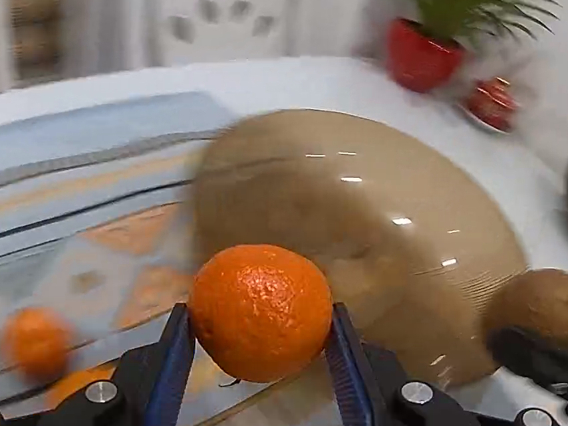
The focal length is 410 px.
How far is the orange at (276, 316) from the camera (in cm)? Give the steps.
Actual span ≈ 3.8 cm
Opposite edges: (190, 295), (328, 330)
Apparent span = √((328 − 190)² + (330 − 295)²) = 142 px
Distance from the camera = focal length × actual span / apparent span = 410 × 3.8 / 142 = 11.0 cm
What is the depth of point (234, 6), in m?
0.677
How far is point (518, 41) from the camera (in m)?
0.643
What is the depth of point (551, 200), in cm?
56.3
